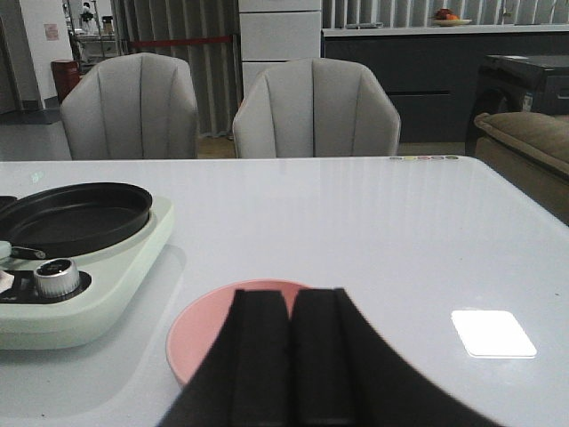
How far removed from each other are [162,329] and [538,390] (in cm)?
32.3

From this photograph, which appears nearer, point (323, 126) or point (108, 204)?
point (108, 204)

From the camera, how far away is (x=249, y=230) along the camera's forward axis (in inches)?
24.46

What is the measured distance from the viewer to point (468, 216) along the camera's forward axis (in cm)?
65.2

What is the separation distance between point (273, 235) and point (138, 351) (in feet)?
0.86

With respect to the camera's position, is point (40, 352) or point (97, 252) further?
point (97, 252)

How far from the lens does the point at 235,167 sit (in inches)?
36.06

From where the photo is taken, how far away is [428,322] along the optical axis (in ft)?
1.39

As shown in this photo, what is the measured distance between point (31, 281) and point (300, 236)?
0.33 meters

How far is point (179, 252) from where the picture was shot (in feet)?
1.84

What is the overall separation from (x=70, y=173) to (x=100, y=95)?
79.0cm

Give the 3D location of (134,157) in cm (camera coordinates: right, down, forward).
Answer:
(-55.2, -17.0, 165.0)

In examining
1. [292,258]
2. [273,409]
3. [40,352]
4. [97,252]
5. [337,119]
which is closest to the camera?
[273,409]

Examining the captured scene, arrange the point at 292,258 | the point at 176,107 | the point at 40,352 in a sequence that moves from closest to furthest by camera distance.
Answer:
1. the point at 40,352
2. the point at 292,258
3. the point at 176,107

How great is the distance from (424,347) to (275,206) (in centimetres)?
36.3

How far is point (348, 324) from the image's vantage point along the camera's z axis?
0.10 meters

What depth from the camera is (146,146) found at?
163.5cm

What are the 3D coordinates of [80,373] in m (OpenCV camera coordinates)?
(-0.168, 0.142, 0.369)

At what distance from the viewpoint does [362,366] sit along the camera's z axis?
0.08 metres

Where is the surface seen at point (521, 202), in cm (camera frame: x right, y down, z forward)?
(37.9, -0.1, 69.9)

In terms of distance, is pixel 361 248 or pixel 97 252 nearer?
pixel 97 252

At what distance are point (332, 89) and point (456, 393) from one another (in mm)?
1104

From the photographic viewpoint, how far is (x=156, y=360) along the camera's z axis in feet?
1.25
